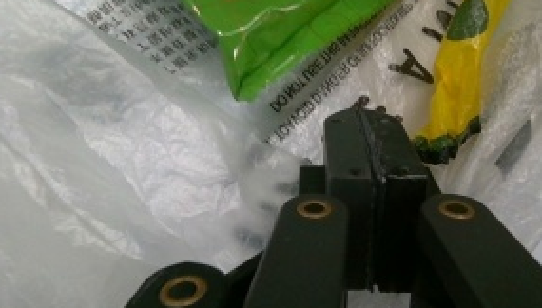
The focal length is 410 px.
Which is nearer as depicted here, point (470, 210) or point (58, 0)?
point (470, 210)

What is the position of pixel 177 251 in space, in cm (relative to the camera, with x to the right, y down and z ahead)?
(-2.1, 2.3, 10.0)

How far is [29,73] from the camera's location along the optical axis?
0.352 feet

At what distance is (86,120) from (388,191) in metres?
0.07

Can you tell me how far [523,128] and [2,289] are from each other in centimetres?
14.7

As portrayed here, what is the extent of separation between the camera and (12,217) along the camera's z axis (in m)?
0.10

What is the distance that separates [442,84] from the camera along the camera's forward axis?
0.12 metres

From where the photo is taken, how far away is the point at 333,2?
0.12 m

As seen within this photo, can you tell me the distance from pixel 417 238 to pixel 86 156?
0.08 metres

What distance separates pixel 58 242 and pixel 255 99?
0.188ft

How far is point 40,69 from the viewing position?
0.11 meters

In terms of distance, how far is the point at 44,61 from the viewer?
0.11 metres

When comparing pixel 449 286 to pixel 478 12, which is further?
pixel 478 12

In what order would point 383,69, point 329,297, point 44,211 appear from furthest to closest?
point 383,69
point 44,211
point 329,297

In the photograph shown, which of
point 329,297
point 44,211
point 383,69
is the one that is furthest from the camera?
point 383,69

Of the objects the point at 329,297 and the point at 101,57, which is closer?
the point at 329,297

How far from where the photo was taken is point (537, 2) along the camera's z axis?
0.14 meters

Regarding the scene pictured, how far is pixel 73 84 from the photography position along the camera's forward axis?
108 mm

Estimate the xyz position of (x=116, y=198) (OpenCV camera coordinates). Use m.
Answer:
(-0.035, 0.010, 0.101)

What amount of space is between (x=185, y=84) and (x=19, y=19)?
0.141 feet

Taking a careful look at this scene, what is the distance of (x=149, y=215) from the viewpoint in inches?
3.96

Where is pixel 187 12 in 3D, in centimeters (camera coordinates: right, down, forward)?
(-2.4, -4.1, 12.0)

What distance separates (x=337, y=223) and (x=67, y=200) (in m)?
0.06
